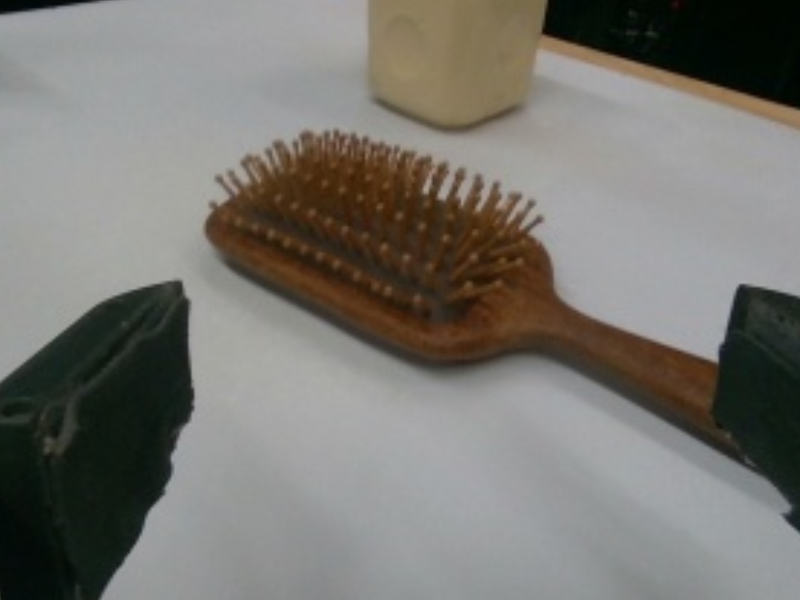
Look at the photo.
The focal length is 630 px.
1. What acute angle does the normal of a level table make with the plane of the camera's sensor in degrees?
39 degrees.
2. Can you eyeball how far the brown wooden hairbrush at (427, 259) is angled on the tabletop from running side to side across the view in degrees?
33 degrees.
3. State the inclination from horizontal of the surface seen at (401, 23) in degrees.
90 degrees.
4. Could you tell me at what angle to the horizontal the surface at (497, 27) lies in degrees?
89 degrees.
